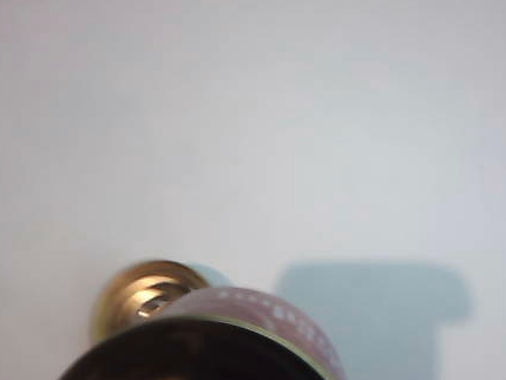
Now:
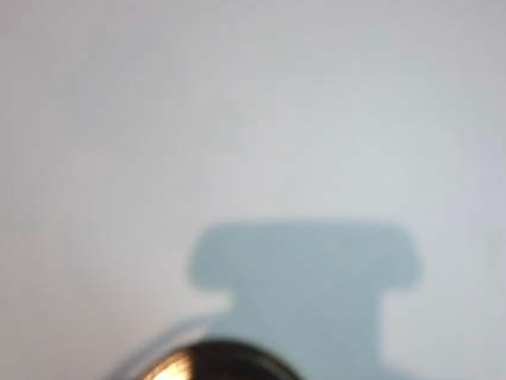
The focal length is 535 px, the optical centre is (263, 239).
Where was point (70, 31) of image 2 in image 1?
[12, 72]
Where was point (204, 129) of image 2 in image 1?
[116, 125]
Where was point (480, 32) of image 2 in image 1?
[313, 20]
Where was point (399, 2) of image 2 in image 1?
[250, 9]
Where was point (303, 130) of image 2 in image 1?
[189, 113]
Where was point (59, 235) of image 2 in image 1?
[18, 219]
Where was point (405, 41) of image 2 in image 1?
[257, 36]
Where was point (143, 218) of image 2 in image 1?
[77, 197]
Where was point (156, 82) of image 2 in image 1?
[77, 97]
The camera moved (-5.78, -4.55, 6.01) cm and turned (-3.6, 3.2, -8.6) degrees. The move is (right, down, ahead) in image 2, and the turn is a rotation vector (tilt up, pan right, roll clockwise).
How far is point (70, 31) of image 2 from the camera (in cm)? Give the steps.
Same point in image 1: (12, 72)
Lens distortion: small
Corrected for the turn = (12, 72) rotated by (3.6, -3.2, 8.6) degrees = (0, -11)
Shift in x = 0 - 70 = -70 px
Pixels from centre = 0 - 263 = -263 px
Depth = (focal length * move right - pixels from centre * move ahead) / shift = (535 * (-5.78) - (-263) * 6.01) / (-70) = (-3092.3 - (-1580.63)) / (-70) = -1511.67 / (-70) = 21.6 cm
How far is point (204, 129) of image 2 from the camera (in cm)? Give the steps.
Same point in image 1: (116, 125)
Lens distortion: small
Corrected for the turn = (116, 125) rotated by (3.6, -3.2, 8.6) degrees = (103, 63)
Shift in x = 103 - 204 = -101 px
Pixels from centre = 103 - 263 = -160 px
Depth = (focal length * move right - pixels from centre * move ahead) / shift = (535 * (-5.78) - (-160) * 6.01) / (-101) = (-3092.3 - (-961.6)) / (-101) = -2130.7 / (-101) = 21.1 cm
